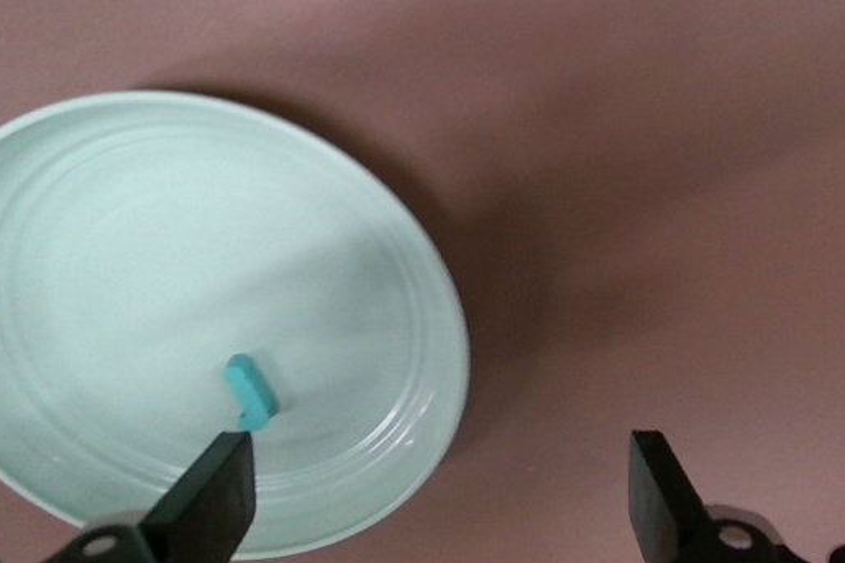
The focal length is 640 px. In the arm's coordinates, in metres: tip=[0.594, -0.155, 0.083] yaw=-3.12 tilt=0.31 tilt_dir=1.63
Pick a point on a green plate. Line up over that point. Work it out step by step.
Green plate: pixel (153, 247)
Where the gripper would land: (452, 313)
Gap right in the image: about -0.111 m
Gap up in the image: about 0.018 m
Image right, in the arm's axes = (cos(yaw), sin(yaw)) = (cos(-3.12), sin(-3.12)) = (-1.000, -0.022)
Image up, in the arm's axes = (-sin(yaw), cos(yaw)) = (0.022, -1.000)
Move = gap right * image right + gap up * image up = -0.111 * (-1.000, -0.022) + 0.018 * (0.022, -1.000) = (0.111, -0.016) m
New position = tip + move = (0.594, -0.155) + (0.111, -0.016) = (0.705, -0.171) m
Length of the move = sqrt(0.111^2 + (-0.016)^2) = 0.112 m
Lined up to begin with (within 0.02 m)? 0.112 >= 0.02, so no
